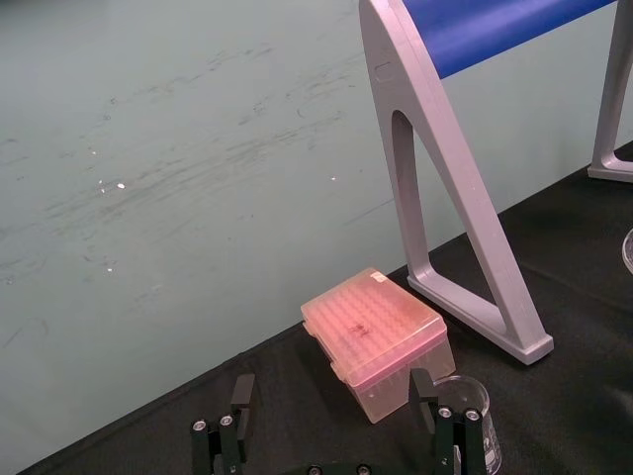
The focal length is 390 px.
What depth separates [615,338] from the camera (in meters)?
0.253

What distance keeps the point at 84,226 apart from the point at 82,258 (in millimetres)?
55

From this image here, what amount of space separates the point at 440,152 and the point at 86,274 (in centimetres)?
60.3

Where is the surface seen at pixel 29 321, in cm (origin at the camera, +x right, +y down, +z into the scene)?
(-47.2, 13.6, 63.1)

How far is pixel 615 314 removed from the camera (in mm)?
268

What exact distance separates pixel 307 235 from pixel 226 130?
0.752ft

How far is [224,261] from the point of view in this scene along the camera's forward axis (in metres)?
0.691

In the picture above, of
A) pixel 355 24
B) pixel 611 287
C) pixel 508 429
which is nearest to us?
pixel 508 429

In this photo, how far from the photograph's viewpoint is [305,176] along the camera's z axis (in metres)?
0.691

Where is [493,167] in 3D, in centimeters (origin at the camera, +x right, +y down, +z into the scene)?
(35.3, -14.3, 79.6)

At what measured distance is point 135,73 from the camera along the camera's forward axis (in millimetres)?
572

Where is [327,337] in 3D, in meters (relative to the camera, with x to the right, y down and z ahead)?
(0.006, 0.078, 0.305)

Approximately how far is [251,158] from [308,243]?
0.607 feet

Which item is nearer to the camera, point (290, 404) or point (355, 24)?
point (290, 404)

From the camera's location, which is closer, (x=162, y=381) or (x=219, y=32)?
(x=219, y=32)

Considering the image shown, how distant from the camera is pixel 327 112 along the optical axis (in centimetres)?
67.0

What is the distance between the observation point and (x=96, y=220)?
61.2 centimetres

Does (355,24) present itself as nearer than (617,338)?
No

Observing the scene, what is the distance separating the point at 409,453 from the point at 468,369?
0.253 ft

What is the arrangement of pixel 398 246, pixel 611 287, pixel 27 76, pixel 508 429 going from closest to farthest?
pixel 508 429 < pixel 611 287 < pixel 27 76 < pixel 398 246

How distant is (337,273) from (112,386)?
45.8 centimetres

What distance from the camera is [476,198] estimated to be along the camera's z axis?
0.256 m

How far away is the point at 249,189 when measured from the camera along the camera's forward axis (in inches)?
26.32
